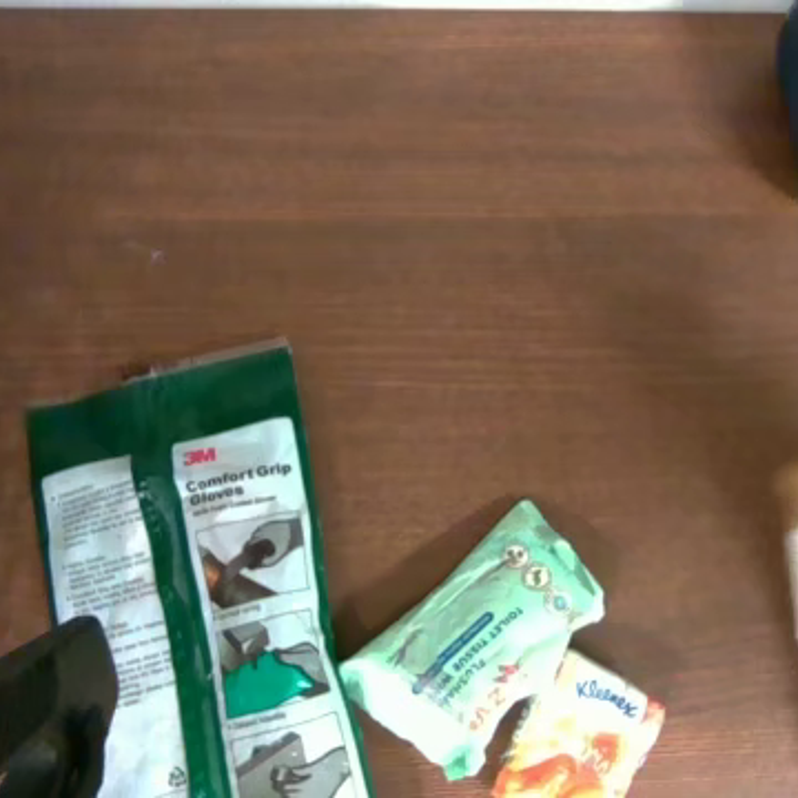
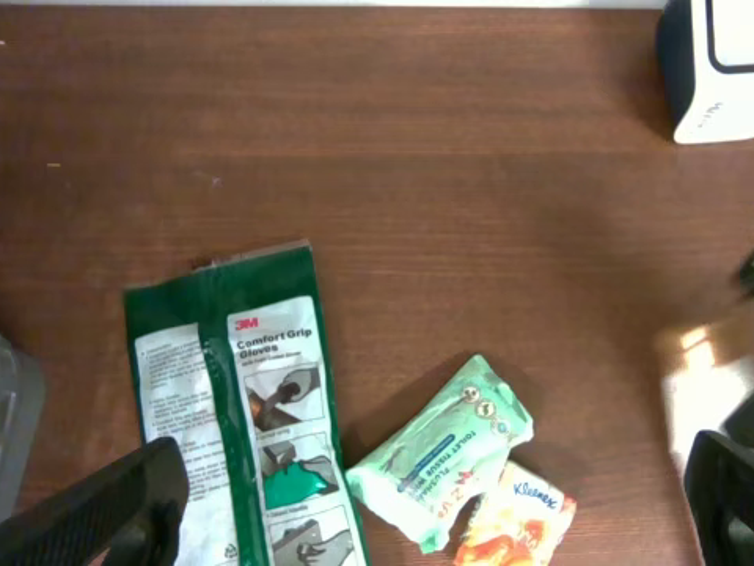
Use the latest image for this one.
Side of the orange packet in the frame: right.
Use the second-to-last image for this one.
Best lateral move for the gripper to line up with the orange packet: right.
